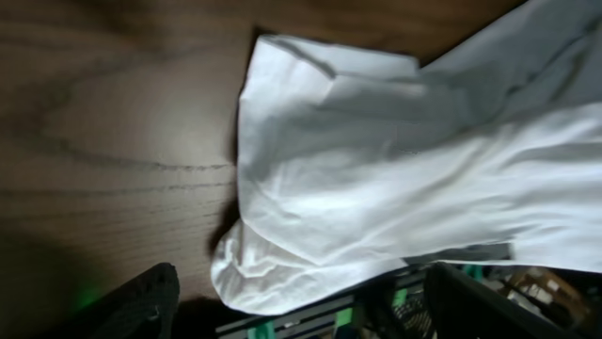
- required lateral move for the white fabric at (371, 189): Right.
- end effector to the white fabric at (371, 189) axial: 0.086 m.
